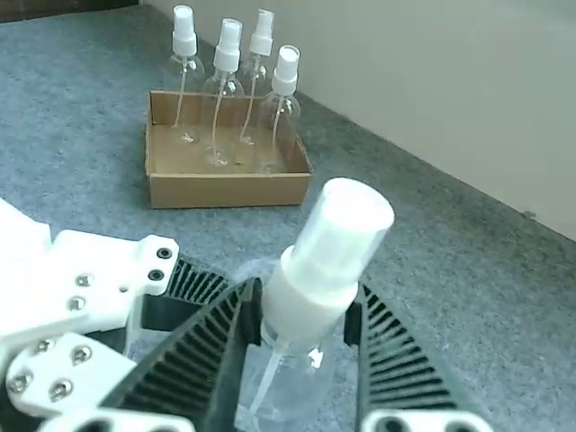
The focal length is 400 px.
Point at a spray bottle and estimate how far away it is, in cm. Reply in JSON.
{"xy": [310, 290], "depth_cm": 10.4}
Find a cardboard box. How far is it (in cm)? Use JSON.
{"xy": [184, 180], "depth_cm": 35.7}
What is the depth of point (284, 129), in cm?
39.6
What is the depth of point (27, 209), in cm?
34.9
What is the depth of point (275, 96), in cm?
37.4
